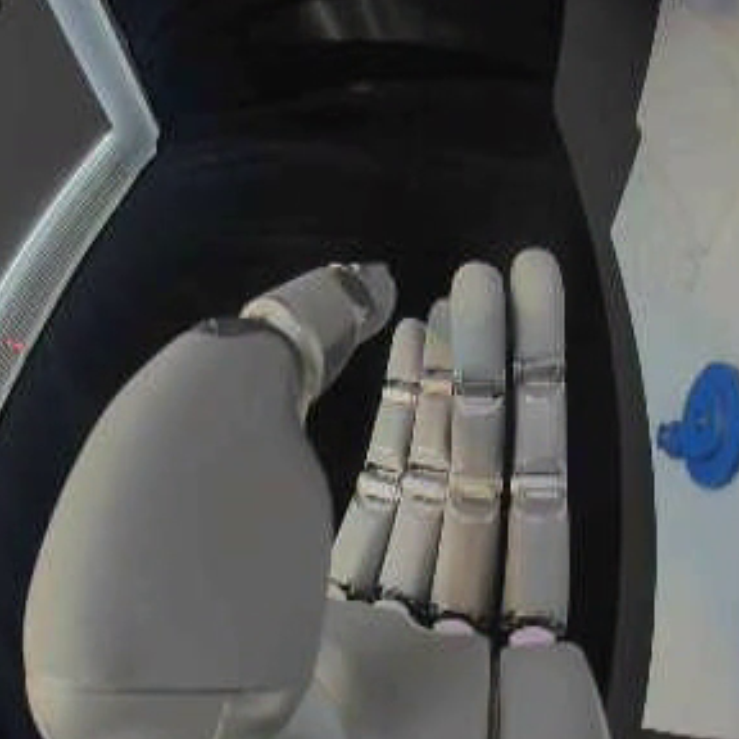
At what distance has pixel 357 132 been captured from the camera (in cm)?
112.9

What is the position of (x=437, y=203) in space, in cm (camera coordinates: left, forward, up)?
(-19.6, 92.8, 36.5)

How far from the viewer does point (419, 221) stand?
90.9cm

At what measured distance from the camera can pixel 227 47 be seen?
1.205 m

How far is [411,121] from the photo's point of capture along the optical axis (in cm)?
110.5

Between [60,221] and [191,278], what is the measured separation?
2.684 feet

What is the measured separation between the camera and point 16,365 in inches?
34.12

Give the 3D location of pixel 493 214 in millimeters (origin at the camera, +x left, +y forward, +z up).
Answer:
(-342, 888, 333)

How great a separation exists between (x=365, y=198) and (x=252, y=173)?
18.17 inches

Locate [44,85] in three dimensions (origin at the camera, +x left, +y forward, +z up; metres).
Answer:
(1.339, 0.877, 1.052)

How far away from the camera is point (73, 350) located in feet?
2.942

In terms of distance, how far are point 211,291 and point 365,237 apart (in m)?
0.451

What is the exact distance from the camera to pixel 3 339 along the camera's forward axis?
82.3cm

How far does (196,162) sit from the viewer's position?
4.120ft

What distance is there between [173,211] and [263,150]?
15.48 inches

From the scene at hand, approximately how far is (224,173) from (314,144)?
0.358 metres

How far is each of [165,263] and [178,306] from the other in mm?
202

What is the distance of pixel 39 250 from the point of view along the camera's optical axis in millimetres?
962
